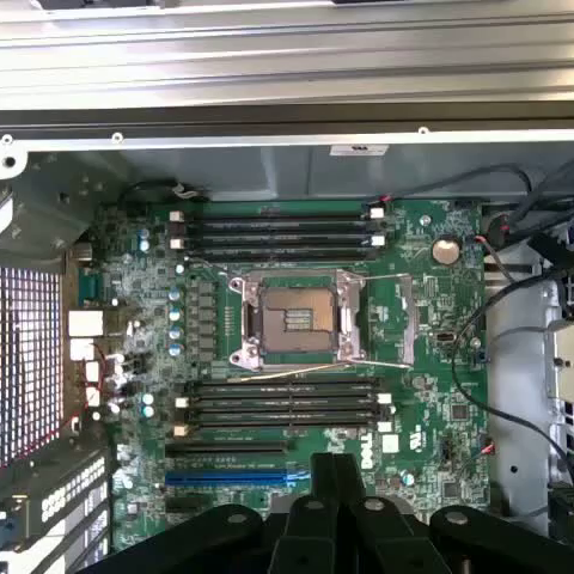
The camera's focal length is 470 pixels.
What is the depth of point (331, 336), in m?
0.358
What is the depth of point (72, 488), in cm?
29.6
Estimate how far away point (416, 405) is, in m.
0.359
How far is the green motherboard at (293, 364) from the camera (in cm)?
36.0
